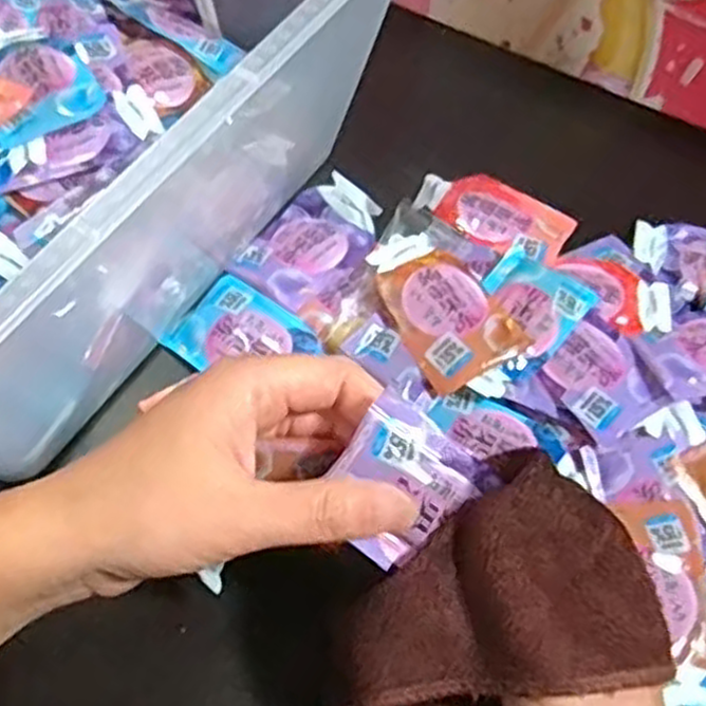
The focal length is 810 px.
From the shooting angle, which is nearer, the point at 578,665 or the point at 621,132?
the point at 578,665

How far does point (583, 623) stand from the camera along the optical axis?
0.25 meters

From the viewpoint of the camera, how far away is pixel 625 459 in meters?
0.36

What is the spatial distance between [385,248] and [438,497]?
162 millimetres

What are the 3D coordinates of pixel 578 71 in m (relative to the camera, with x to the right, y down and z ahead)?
(0.129, -0.162, 0.497)

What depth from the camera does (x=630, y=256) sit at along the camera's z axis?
42.5 centimetres

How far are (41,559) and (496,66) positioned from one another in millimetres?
405

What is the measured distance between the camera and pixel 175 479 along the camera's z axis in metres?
0.24

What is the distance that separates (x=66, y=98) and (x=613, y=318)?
265 mm

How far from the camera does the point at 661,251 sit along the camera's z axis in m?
0.43

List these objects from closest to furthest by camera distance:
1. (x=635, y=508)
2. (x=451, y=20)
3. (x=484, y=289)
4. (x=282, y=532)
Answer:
(x=282, y=532), (x=635, y=508), (x=484, y=289), (x=451, y=20)

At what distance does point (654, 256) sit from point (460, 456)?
215 millimetres

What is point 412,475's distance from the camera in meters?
0.26

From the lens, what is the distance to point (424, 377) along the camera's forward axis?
36.5cm

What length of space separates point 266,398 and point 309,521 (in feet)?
0.14

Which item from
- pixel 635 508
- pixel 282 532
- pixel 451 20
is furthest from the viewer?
pixel 451 20

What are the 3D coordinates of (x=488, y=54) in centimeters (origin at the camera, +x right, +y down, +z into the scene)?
(7.9, -17.8, 50.9)

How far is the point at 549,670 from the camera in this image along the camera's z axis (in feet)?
0.79

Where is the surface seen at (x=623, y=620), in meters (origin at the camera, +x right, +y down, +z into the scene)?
(0.083, 0.083, 0.257)

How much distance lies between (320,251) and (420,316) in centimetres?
6.3

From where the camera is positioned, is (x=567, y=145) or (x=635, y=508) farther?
(x=567, y=145)

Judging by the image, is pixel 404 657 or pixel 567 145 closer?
pixel 404 657

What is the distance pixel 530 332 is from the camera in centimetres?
37.5
